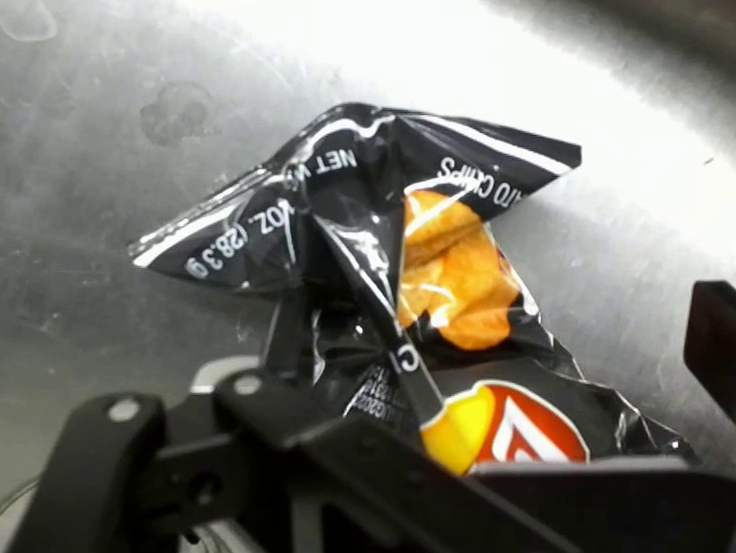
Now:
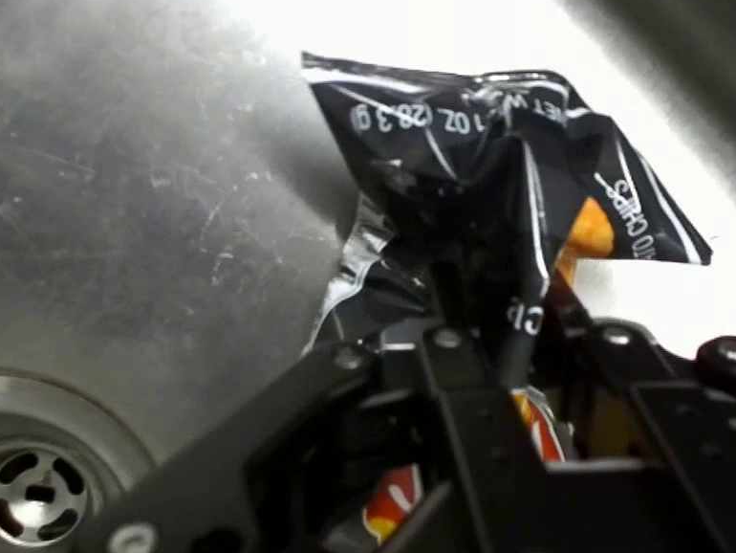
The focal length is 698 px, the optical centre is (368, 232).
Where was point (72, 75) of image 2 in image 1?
[67, 196]
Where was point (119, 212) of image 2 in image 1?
[141, 302]
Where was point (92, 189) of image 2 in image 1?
[113, 289]
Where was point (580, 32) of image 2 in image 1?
[510, 8]
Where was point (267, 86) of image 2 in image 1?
[234, 153]
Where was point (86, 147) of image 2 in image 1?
[98, 254]
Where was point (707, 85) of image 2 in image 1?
[651, 20]
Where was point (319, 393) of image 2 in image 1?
on the gripper
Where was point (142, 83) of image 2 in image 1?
[127, 185]
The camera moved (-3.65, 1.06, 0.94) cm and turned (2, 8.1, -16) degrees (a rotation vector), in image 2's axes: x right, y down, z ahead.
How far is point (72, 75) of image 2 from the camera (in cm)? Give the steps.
Match in image 1: (67, 196)
Lens distortion: small
Corrected for the turn = (67, 196) rotated by (-2, -8.1, 16) degrees = (-35, 117)
Parallax in x = -35 − 72 = -107 px
Pixels from centre = -35 − 368 = -403 px
Depth = (focal length × move right − pixels from centre × move ahead) / parallax = (698 × (-3.65) − (-403) × 0.94) / (-107) = (-2547.7 − (-378.82)) / (-107) = -2168.88 / (-107) = 20.3 cm
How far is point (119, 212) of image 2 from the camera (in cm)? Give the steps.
Match in image 1: (141, 302)
Lens distortion: small
Corrected for the turn = (141, 302) rotated by (-2, -8.1, 16) degrees = (11, 248)
Parallax in x = 11 − 119 = -108 px
Pixels from centre = 11 − 368 = -357 px
Depth = (focal length × move right − pixels from centre × move ahead) / parallax = (698 × (-3.65) − (-357) × 0.94) / (-108) = (-2547.7 − (-335.58)) / (-108) = -2212.12 / (-108) = 20.5 cm
